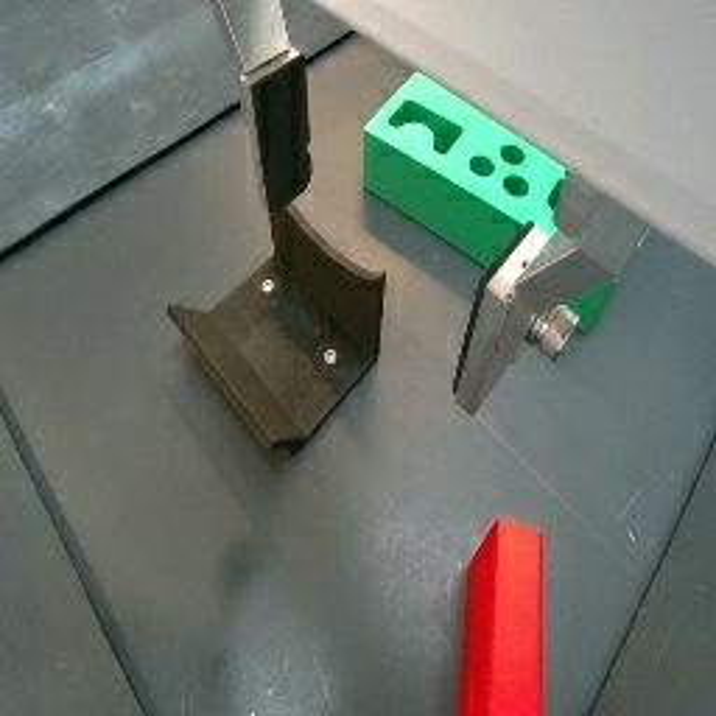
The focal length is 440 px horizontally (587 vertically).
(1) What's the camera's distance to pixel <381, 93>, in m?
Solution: Approx. 0.504 meters.
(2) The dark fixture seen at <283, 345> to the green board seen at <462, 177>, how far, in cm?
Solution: Approx. 18.2 centimeters.
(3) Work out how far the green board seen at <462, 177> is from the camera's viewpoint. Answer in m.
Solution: Approx. 0.365 meters.
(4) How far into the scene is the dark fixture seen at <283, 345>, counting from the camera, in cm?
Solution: Approx. 34.2 centimeters.
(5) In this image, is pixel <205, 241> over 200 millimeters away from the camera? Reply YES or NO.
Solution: YES.
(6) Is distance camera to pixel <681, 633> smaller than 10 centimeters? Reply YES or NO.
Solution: NO.
